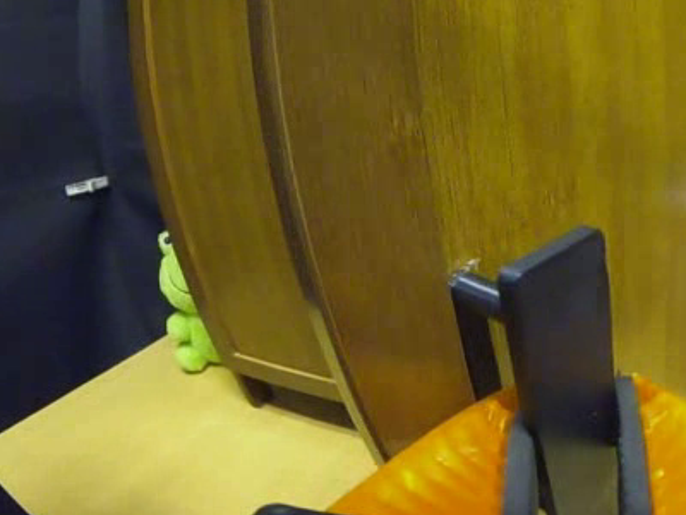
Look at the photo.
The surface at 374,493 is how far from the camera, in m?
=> 0.102 metres
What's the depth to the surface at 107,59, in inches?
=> 40.1 inches
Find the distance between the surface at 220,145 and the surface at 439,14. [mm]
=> 377 millimetres
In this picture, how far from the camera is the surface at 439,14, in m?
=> 0.125 metres
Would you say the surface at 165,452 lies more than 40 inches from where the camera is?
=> nope
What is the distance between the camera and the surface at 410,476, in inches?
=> 4.2 inches
